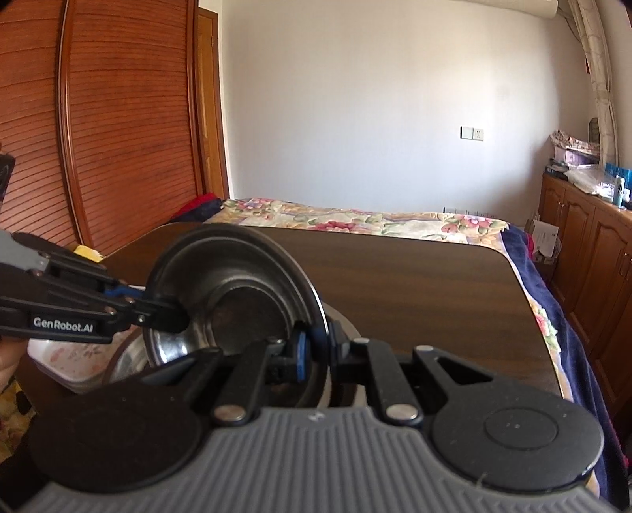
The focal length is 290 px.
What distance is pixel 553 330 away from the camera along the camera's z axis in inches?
22.21

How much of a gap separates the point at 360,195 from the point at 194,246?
202.8cm

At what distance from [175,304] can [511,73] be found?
2215 millimetres

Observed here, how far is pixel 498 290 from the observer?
0.977 feet

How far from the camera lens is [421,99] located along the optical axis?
64.95 inches

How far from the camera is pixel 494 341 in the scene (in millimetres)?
225

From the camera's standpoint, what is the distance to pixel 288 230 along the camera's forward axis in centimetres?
48.7

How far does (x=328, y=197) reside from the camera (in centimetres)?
216.8

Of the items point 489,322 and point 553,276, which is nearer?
point 489,322

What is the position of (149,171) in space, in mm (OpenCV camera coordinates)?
(-697, -357, 1012)

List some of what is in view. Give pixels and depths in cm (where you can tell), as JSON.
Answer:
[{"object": "larger steel bowl", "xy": [126, 354]}, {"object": "white floral dish", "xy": [59, 354]}, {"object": "wardrobe", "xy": [118, 138], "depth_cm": 82.7}]

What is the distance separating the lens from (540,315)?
1.999 feet

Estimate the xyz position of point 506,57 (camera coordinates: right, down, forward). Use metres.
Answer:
(1.264, -1.359, 1.285)

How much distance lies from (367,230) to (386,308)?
36.38 inches

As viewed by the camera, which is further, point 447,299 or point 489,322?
point 447,299

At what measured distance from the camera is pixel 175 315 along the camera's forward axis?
0.504ft

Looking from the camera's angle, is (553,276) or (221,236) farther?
(553,276)

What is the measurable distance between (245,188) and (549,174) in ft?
7.735
